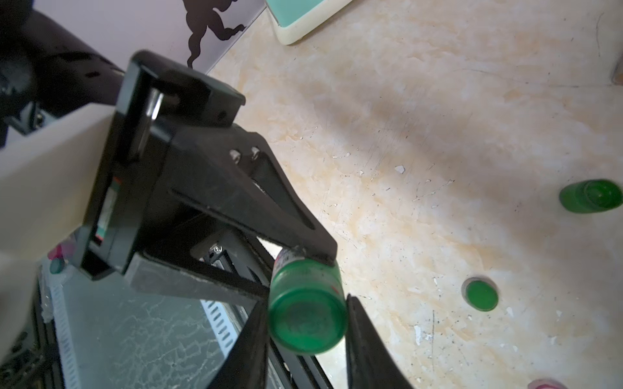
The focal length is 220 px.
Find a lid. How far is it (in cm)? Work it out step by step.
Position in the image: (304, 313)
Endpoints: (268, 299), (347, 307)
Size in the image = sqrt((347 - 268)^2 + (307 - 299)^2) = 79 px
Actual size: about 3.2 cm
Depth = focal length * actual size / size in the image = 220 * 3.2 / 79 = 8.9 cm
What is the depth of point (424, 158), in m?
0.32
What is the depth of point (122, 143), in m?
0.08
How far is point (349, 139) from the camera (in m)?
0.36
